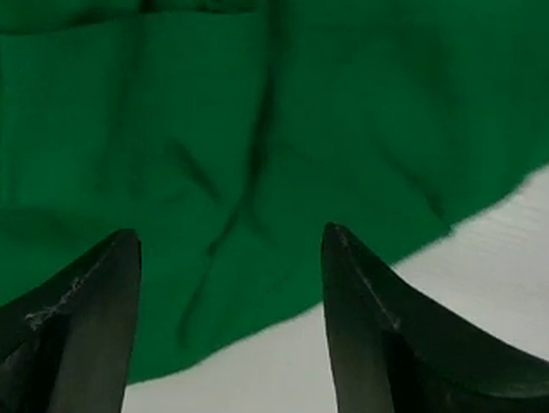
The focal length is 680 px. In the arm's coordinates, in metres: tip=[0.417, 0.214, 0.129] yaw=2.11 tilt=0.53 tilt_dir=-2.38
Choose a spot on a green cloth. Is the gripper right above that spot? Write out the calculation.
Green cloth: at (225, 65)
Where the gripper would land: (270, 123)
Offset right in the image ≈ -0.014 m
Offset up in the image ≈ 0.019 m
Image right, in the arm's axes = (cos(yaw), sin(yaw)) = (cos(2.11), sin(2.11)) = (-0.513, 0.858)
Image up, in the arm's axes = (-sin(yaw), cos(yaw)) = (-0.858, -0.513)
Move = offset right × image right + offset up × image up = -0.014 × (-0.513, 0.858) + 0.019 × (-0.858, -0.513) = (-0.009, -0.022) m
Target = tip + move = (0.417, 0.214) + (-0.009, -0.022) = (0.408, 0.192) m
Distance to move = √((-0.009)² + (-0.022)²) = 0.024 m
Lined up (within 0.02 m)? 0.024 ≥ 0.02, so no
